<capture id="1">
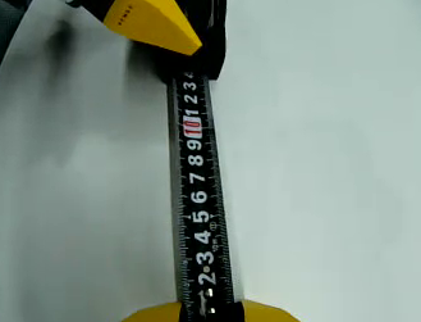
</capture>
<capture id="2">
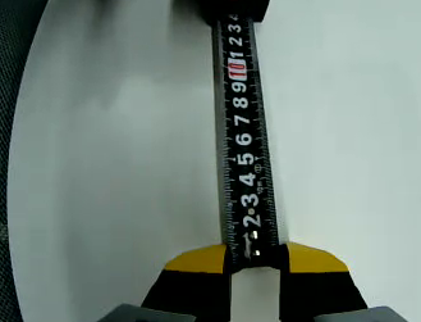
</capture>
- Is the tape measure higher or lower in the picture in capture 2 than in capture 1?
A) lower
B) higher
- B
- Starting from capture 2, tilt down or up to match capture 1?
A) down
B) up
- B
